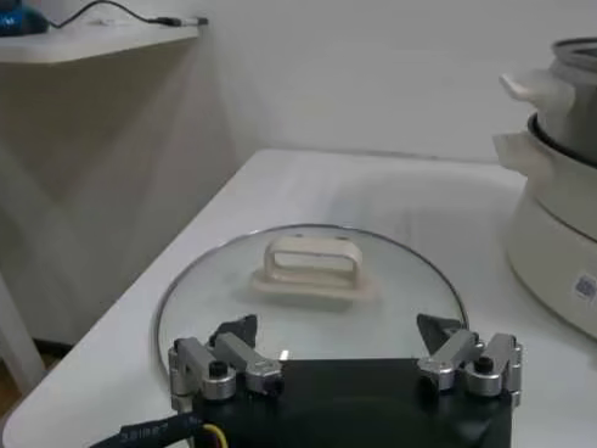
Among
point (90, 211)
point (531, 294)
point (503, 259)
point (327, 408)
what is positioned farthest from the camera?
point (90, 211)

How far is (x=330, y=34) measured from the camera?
66.1cm

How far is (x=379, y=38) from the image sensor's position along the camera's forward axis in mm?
642

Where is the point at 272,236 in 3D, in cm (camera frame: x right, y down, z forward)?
(-3.0, 1.5, 48.1)

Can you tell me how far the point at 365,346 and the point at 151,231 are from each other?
2.471 feet

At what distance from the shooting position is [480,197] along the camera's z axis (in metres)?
0.572

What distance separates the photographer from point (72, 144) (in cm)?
90.1

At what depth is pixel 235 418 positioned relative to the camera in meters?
0.141

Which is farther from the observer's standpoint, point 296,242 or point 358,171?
point 358,171

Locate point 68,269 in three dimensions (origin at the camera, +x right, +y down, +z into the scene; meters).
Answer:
(-0.626, 0.125, 1.112)

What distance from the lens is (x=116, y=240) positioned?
1.011 meters

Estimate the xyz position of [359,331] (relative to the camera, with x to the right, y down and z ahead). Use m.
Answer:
(0.054, 0.096, 0.352)

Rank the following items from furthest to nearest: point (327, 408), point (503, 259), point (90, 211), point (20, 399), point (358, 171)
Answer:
point (20, 399), point (90, 211), point (358, 171), point (503, 259), point (327, 408)

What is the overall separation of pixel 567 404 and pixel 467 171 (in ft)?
1.455

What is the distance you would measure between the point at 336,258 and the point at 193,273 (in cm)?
16.3

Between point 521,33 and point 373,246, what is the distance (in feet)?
1.381

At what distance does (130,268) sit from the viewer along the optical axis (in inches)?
41.23

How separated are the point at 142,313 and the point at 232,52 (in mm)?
514

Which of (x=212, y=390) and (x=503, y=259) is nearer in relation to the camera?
(x=212, y=390)

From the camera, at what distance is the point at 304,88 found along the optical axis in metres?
0.713

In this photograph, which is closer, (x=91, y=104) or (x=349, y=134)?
(x=349, y=134)

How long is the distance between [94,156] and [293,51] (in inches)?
20.23

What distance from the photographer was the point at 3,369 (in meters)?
1.299
